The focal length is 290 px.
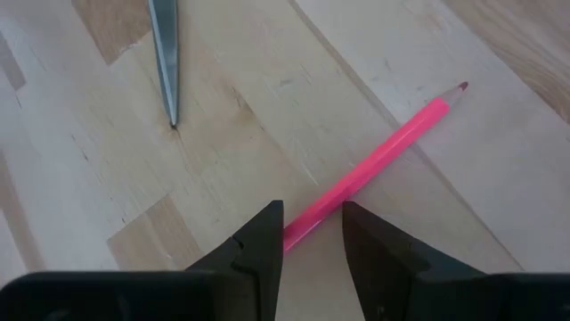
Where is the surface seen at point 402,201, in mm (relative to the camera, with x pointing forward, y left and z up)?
(108, -43, -15)

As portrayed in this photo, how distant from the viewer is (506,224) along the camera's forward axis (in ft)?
0.33

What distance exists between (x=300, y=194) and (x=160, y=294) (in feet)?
0.27

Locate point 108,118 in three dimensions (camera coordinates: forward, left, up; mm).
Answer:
(141, 88, 22)

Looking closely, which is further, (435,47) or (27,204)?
(27,204)

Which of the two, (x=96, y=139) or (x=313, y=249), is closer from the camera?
(x=313, y=249)

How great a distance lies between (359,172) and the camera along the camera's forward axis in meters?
0.11

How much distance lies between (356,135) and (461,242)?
0.177 feet

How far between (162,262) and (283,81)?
0.10m

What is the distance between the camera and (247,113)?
0.414 feet

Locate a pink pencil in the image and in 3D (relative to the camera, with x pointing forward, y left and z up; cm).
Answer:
[374,160], at (11.0, -3.3, 0.1)

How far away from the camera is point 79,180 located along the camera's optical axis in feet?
0.46

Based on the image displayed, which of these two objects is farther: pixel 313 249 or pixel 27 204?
pixel 27 204

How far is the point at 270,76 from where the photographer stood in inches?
4.97

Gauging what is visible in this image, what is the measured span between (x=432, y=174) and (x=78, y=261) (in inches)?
6.30

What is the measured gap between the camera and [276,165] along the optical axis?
120mm

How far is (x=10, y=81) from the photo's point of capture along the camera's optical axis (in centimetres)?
15.9

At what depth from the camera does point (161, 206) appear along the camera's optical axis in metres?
0.13
